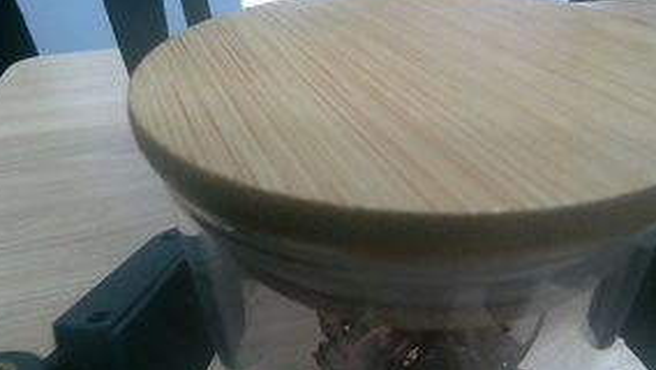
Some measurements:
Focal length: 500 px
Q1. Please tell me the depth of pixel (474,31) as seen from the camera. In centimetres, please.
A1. about 7.9 cm

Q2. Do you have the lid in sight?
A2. yep

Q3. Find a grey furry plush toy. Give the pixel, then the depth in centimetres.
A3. grey furry plush toy not visible

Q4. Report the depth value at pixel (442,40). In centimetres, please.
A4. about 7.6 cm

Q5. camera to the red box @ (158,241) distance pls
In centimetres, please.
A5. no red box in this image

